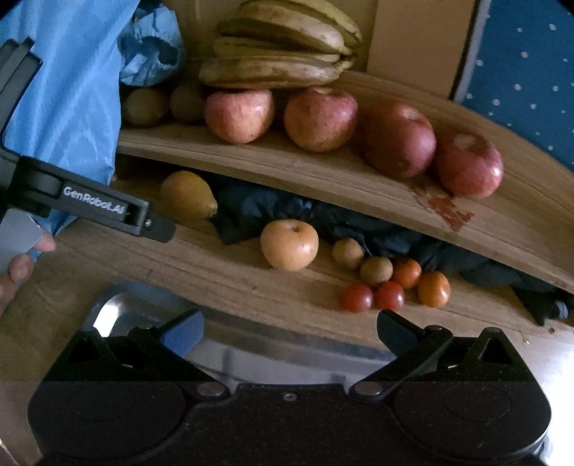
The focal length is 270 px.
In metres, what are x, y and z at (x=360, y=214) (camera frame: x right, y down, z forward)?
(0.059, -0.026, 0.219)

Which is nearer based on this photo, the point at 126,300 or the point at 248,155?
the point at 126,300

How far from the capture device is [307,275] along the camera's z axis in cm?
23.8

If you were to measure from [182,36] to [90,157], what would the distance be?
184mm

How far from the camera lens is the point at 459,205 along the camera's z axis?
0.687 ft

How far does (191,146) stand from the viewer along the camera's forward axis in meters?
0.241

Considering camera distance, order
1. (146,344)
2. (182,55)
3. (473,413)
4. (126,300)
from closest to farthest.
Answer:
(473,413), (146,344), (126,300), (182,55)

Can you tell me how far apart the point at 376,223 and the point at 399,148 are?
0.067 meters

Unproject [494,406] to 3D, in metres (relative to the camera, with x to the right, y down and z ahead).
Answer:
(0.046, 0.037, 0.039)

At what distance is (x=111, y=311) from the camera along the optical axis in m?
0.189

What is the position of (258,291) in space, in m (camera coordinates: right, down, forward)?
(-0.028, 0.038, 0.226)

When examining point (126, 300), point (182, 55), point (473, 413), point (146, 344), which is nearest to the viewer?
point (473, 413)

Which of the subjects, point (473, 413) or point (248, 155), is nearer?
point (473, 413)

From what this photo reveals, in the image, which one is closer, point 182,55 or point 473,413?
point 473,413

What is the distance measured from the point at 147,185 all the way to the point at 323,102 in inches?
9.42

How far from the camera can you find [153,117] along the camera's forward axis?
254 mm

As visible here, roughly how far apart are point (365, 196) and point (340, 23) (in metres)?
0.160

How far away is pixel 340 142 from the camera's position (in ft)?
0.723

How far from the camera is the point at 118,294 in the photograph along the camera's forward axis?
0.192 m

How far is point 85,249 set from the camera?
0.236m

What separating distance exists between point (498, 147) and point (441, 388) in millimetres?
275

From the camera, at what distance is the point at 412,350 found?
73 mm

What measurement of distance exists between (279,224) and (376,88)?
163mm
